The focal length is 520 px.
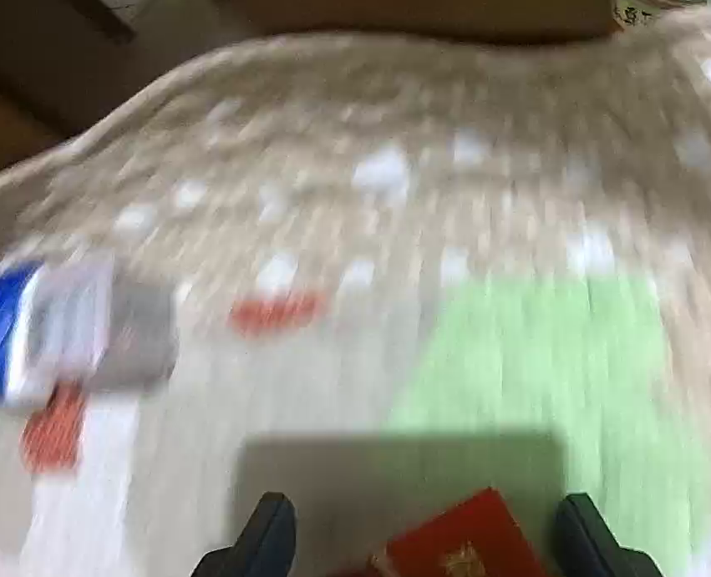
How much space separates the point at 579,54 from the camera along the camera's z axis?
4.73 inches

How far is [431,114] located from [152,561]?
166 mm

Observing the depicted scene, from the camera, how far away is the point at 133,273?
0.16 m

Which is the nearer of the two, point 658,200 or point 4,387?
point 658,200

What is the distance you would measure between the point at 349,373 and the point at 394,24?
0.10m

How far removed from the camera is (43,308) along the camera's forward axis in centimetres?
15.8

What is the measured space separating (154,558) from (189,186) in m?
0.13

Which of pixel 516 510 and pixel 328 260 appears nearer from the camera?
pixel 516 510

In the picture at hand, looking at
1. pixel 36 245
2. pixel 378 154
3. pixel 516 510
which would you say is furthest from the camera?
pixel 36 245

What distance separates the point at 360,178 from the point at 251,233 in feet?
0.14

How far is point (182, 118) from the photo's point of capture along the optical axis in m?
0.16

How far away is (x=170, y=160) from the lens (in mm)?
172

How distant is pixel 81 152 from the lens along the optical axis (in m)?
0.17

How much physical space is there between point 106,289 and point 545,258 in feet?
0.43

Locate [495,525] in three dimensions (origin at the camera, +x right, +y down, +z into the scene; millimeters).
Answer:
(27, 47, 92)

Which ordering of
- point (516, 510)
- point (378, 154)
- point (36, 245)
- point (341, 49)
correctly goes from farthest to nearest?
point (36, 245)
point (378, 154)
point (341, 49)
point (516, 510)

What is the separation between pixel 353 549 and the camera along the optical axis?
4.84 inches

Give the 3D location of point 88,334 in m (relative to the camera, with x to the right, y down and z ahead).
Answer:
(-0.085, 0.011, 0.147)

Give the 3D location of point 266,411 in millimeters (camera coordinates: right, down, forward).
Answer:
(-27, 36, 149)

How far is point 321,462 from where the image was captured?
13.6cm

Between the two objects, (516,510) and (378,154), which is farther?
(378,154)

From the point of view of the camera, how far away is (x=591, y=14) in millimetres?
108

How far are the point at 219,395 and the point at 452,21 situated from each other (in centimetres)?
12.9
